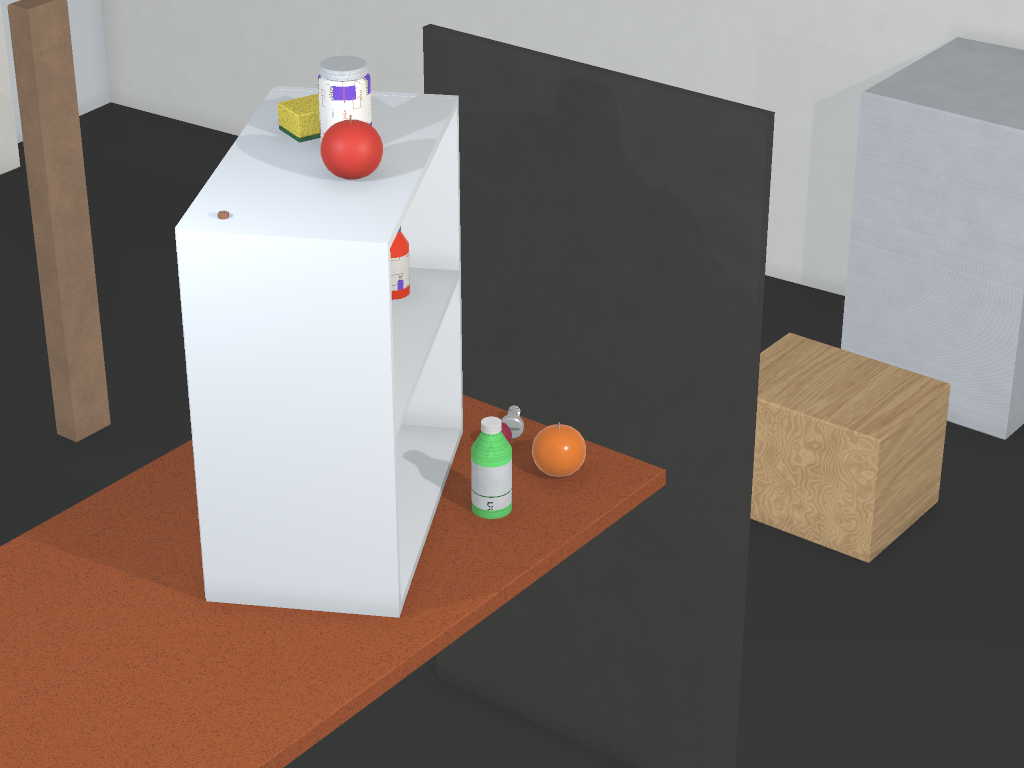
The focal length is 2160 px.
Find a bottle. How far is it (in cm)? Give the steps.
Pixel: (491, 471)
Edges: (491, 417), (491, 518)
Size in pixels = 518 - 417 = 101 px
Real size ~ 15.8 cm
Distance from the camera = focal length * real size / size in pixels = 2160 * 15.8 / 101 = 337.9 cm
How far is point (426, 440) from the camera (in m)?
3.41
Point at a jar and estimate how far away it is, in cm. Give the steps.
Pixel: (343, 91)
Edges: (319, 99), (370, 97)
Size in pixels = sqrt((370 - 319)**2 + (99 - 97)**2) = 51 px
Real size ~ 6.9 cm
Distance from the camera = focal length * real size / size in pixels = 2160 * 6.9 / 51 = 292.2 cm
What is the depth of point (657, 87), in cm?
337.4
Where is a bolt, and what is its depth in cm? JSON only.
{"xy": [514, 421], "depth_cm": 342.2}
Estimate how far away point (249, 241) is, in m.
2.76
